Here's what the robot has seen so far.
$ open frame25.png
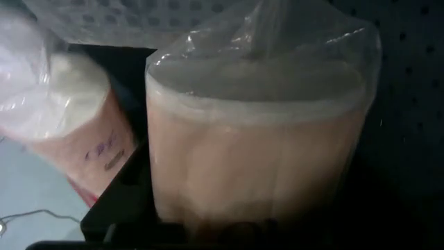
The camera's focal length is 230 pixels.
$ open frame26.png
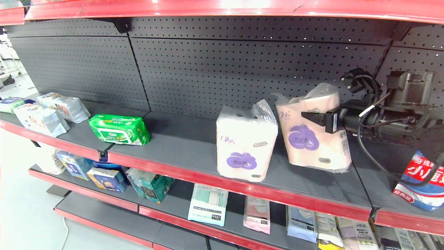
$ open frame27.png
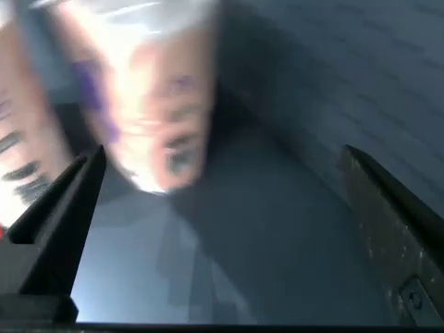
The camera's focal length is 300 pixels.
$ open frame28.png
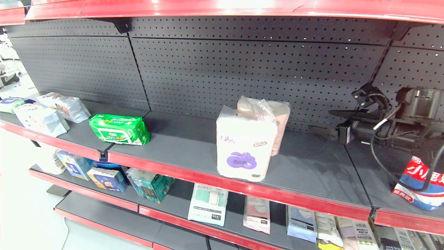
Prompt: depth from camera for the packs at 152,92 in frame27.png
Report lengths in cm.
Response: Around 19.3 cm

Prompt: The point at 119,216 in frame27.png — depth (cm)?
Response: Around 28.1 cm

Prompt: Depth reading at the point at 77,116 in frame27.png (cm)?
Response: Around 35.4 cm

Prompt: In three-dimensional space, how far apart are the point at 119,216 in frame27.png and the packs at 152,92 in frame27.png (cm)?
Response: Around 13.9 cm

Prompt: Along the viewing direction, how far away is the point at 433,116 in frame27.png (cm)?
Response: Around 22.6 cm

